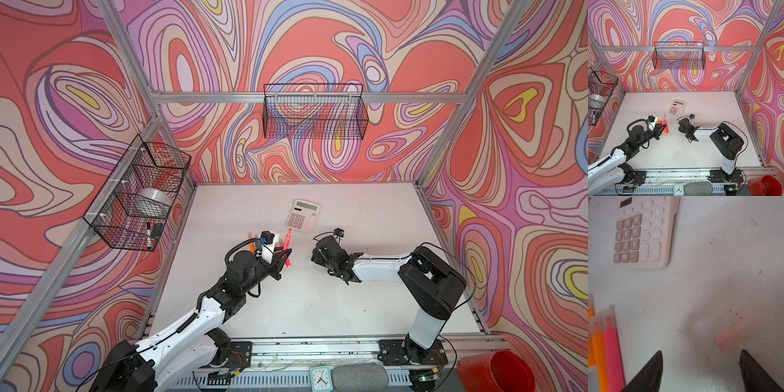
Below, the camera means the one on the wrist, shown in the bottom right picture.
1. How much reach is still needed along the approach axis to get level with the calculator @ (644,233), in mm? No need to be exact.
About 110 mm.
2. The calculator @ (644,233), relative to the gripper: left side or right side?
Left.
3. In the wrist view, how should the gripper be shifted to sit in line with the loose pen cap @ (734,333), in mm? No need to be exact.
34 mm to the right / 10 mm up.
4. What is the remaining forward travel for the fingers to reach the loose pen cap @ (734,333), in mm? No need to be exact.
About 14 mm.
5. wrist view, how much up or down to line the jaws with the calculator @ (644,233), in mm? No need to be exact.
89 mm up.
